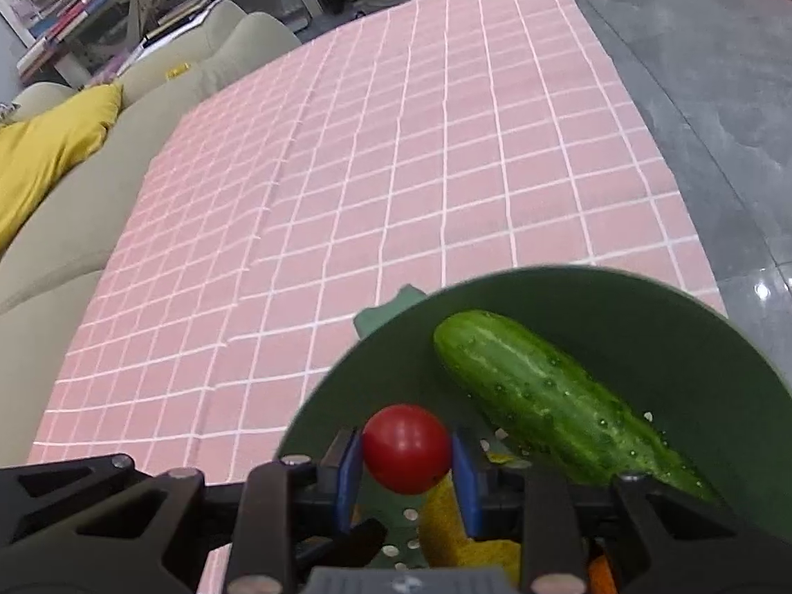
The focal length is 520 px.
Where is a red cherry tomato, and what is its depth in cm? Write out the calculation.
Position in the image: (406, 445)
Endpoints: (406, 404), (406, 494)
Size in the image = 494 - 404 = 90 px
Actual size ≈ 2.6 cm
Depth = focal length * actual size / size in the image = 520 * 2.6 / 90 = 15.0 cm
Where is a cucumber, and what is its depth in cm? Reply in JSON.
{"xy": [528, 386], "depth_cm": 17.8}
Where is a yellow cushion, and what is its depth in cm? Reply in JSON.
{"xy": [29, 155], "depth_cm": 100.2}
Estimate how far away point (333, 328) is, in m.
0.348
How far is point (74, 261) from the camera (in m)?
0.694
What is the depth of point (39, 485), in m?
0.128
